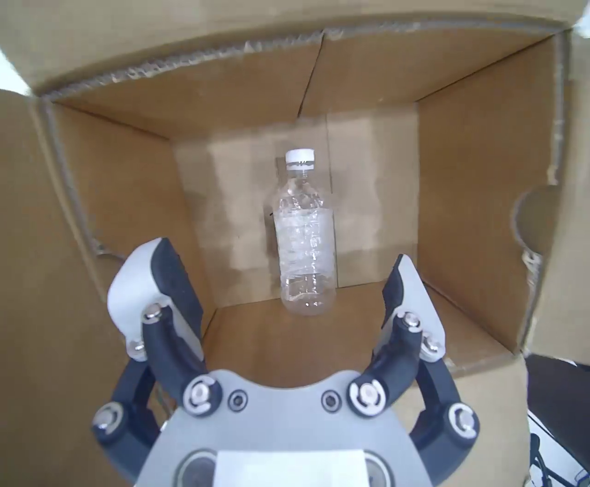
Relative to the camera, point (56, 370) sits at a depth of 10 cm.
The nearer to the camera, of point (448, 433) and point (129, 98), is point (448, 433).
The direct distance between point (448, 433) and point (337, 170) works out to 25 cm.
Looking through the camera, point (309, 285) is about 25 cm away.
The nearer to the camera, of point (337, 170) and point (115, 180), is point (115, 180).
